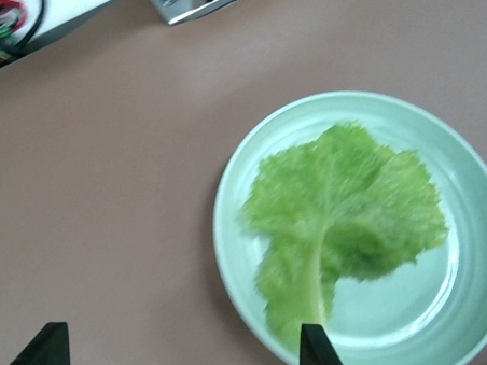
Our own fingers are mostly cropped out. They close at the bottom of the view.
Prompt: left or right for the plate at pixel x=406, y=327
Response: right

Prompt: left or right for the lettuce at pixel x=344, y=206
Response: right

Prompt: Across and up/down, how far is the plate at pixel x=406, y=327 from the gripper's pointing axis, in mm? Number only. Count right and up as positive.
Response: (137, -35)

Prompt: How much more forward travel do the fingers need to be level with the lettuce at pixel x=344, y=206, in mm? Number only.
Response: 115

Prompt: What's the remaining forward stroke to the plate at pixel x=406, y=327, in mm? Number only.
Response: 101

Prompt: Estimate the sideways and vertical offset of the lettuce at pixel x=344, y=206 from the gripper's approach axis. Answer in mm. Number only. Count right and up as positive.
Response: (98, 43)

